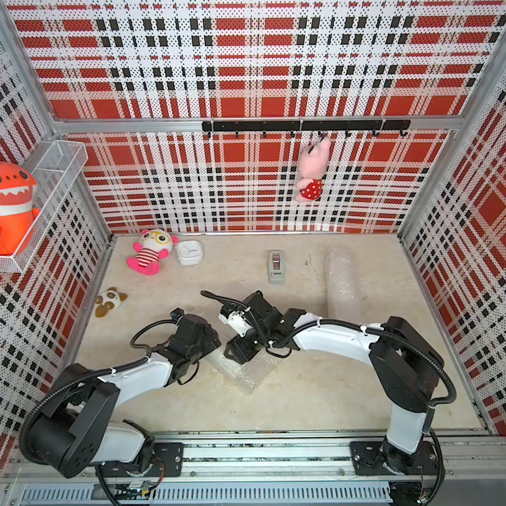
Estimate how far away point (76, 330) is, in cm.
103.2
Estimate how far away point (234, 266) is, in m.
1.14
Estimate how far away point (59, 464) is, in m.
0.41
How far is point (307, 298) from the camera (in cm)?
104.8
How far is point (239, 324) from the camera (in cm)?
79.9
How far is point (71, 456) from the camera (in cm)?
41.4
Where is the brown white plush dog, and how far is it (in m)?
(110, 298), 1.014 m
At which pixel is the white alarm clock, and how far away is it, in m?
(189, 252), 1.142 m
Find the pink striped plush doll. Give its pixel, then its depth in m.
(154, 245), 1.118 m
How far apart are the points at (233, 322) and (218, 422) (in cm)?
26.6
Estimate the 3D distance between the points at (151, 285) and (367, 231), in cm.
86.3
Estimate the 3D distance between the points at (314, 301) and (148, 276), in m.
0.58
